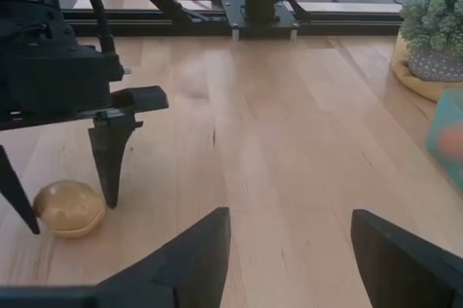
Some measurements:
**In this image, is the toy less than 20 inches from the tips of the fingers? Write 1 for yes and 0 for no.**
1

